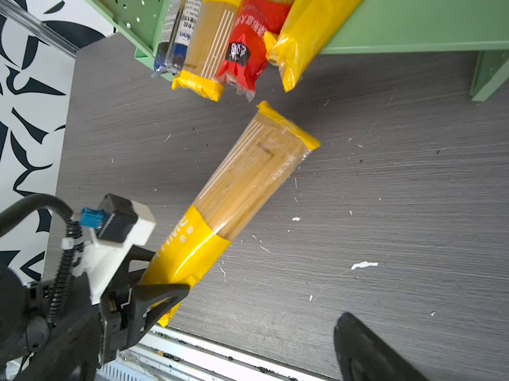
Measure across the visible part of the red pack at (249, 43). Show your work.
Actual size ~ 4.8 cm
Edges: (230, 36), (265, 50)
Apparent size = sqrt((265 - 230)**2 + (50 - 36)**2) = 38 px
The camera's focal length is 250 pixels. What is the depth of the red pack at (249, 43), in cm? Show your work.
Depth = focal length * actual size / apparent size = 250 * 4.8 / 38 = 31.6 cm
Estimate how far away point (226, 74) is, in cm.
33.1
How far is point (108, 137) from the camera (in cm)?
68.8
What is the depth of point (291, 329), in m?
0.391
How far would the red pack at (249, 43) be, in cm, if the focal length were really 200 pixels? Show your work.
Depth = focal length * actual size / apparent size = 200 * 4.8 / 38 = 25.3 cm
